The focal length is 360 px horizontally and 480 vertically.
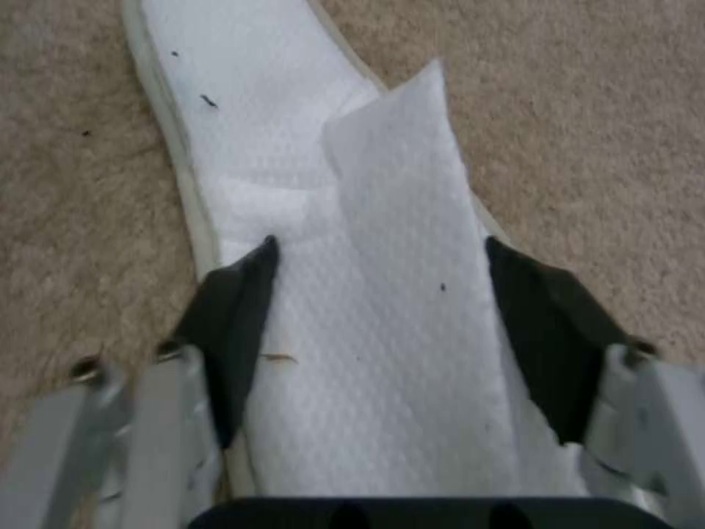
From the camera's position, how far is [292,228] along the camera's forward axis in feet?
0.454

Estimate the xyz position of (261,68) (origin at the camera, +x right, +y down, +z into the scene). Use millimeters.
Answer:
(-43, -66, 165)

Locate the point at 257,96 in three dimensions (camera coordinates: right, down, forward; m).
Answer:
(-0.044, -0.055, 0.160)

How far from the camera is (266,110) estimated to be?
15.8 centimetres

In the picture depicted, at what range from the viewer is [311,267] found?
0.394ft

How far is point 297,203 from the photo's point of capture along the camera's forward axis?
14.0cm

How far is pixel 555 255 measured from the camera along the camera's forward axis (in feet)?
0.534

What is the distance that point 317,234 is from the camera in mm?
136

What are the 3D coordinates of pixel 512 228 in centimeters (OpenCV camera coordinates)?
(7.2, -1.1, 16.4)

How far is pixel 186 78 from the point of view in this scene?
156 mm

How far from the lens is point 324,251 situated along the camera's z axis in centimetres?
13.5

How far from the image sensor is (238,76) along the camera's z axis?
6.38 inches
